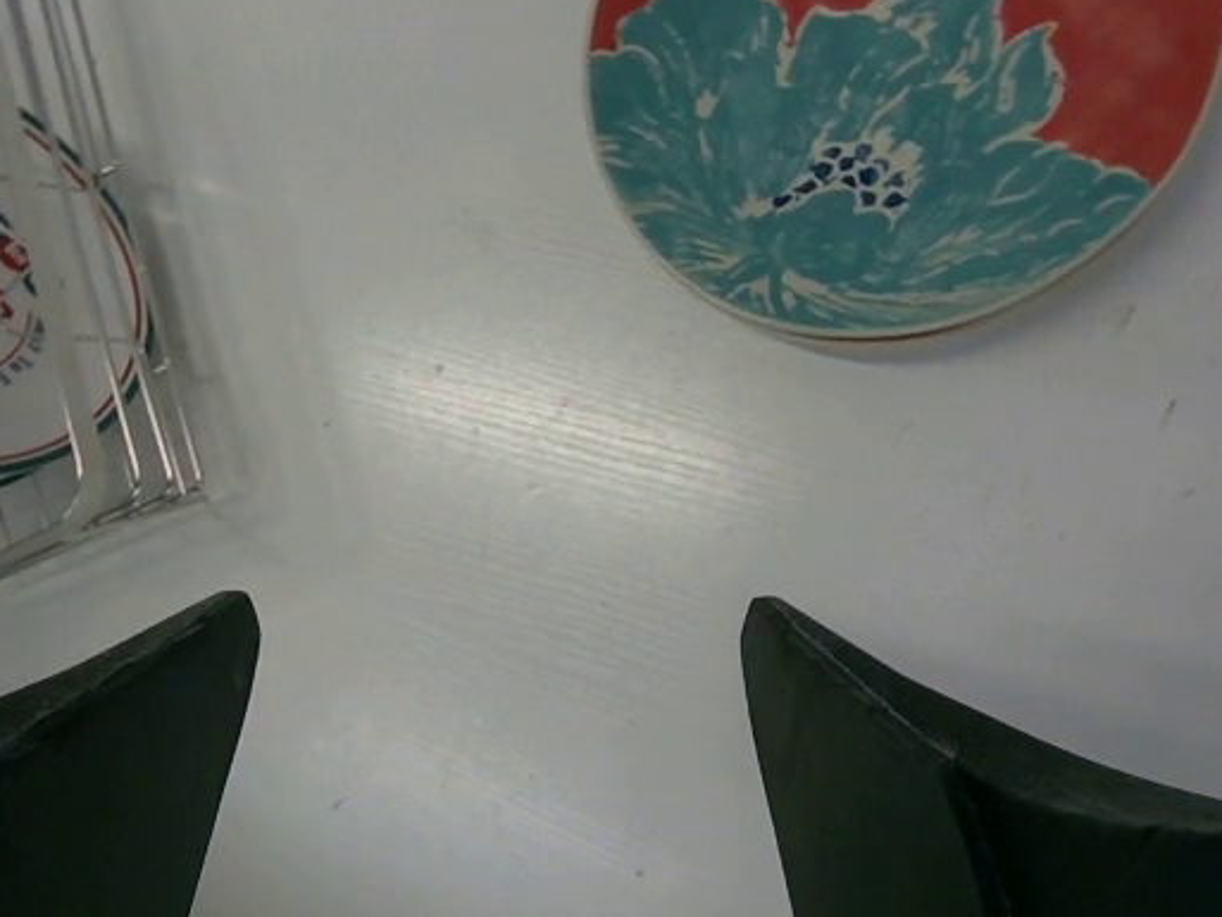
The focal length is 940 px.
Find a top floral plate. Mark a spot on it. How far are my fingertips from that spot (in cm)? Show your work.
Where the fingertips would meet: at (494, 616), depth ≈ 14.9 cm
Top floral plate: at (868, 132), depth ≈ 34.3 cm
Forward = object depth - fingertip depth = 34.3 - 14.9 = 19.4 cm
Right of the fingertips ≈ 13.0 cm
Down from the fingertips ≈ -15.3 cm
Total distance = √(forward² + right² + down²) = √(19.4² + 13.0² + (-15.3)²) = 27.9 cm
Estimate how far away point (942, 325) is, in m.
0.320
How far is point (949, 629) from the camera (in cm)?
34.9
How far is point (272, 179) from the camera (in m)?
0.460
